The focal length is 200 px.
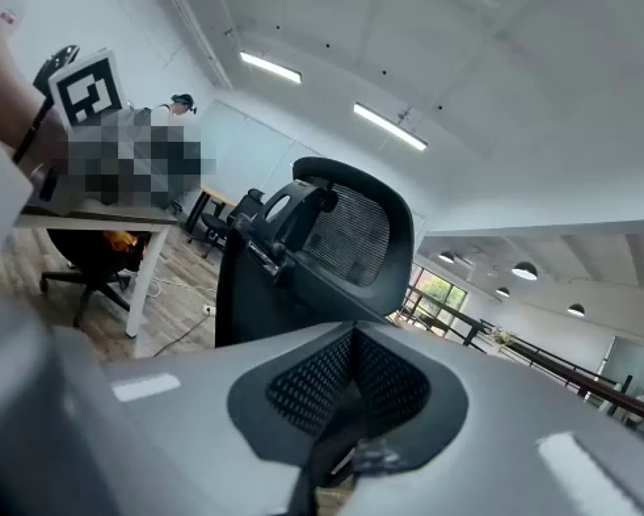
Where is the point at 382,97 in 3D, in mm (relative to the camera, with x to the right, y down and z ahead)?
(927, -2620, 2507)

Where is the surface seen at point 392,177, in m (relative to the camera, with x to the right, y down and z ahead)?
(1.360, -1.543, 3.463)

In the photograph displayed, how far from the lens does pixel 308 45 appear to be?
2.160 metres

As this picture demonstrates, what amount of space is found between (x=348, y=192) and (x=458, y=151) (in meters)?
3.708

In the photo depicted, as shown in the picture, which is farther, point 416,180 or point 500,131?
point 416,180

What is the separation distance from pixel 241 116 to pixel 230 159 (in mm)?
993

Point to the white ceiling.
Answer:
(459, 9)

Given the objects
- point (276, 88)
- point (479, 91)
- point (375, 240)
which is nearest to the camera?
point (375, 240)

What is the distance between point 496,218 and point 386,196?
2.643m

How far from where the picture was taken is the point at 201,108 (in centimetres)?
336.7

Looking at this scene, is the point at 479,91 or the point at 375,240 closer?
the point at 375,240

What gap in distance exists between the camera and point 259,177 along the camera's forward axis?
3512 mm

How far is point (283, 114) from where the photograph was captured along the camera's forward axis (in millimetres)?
3390

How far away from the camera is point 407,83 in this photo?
204.6cm

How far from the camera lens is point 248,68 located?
2.967m

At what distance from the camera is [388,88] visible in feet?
7.561

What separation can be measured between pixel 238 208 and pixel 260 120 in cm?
213.7

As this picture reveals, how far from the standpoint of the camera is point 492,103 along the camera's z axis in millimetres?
1494
